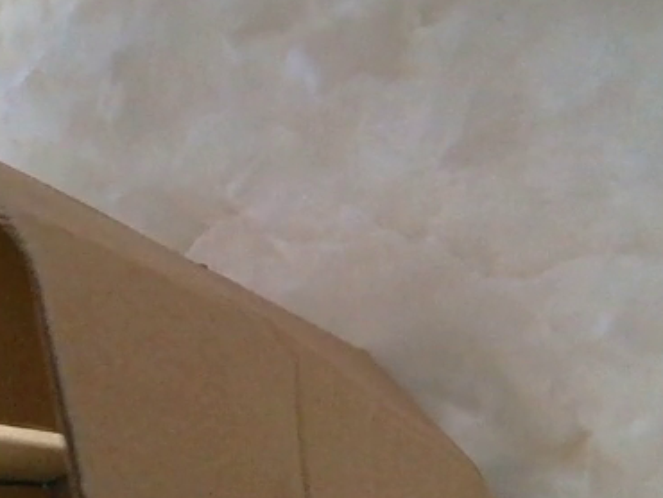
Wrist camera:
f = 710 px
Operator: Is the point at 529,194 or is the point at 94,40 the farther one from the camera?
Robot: The point at 94,40.
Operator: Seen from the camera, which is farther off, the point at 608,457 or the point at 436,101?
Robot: The point at 436,101.
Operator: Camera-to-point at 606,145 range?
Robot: About 19.0 centimetres.
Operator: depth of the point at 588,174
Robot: About 19.2 centimetres.
